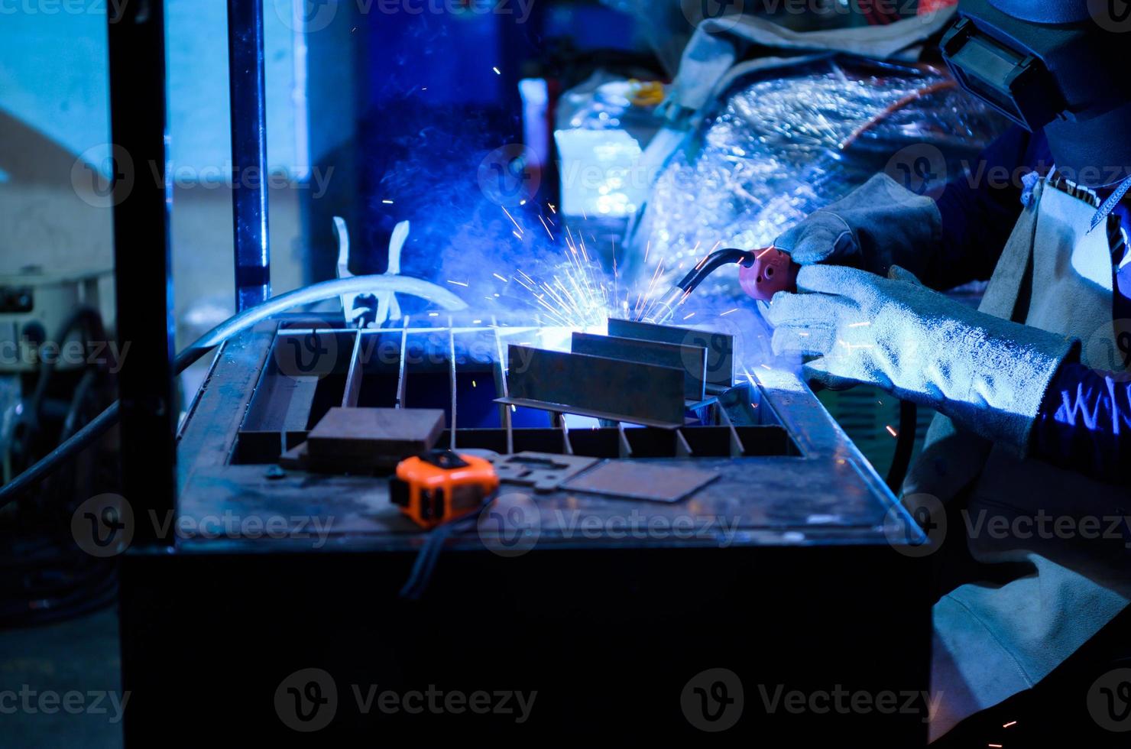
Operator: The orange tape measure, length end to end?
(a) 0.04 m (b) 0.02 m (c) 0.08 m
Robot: c
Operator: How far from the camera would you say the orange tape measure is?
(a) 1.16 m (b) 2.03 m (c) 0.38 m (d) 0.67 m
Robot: a
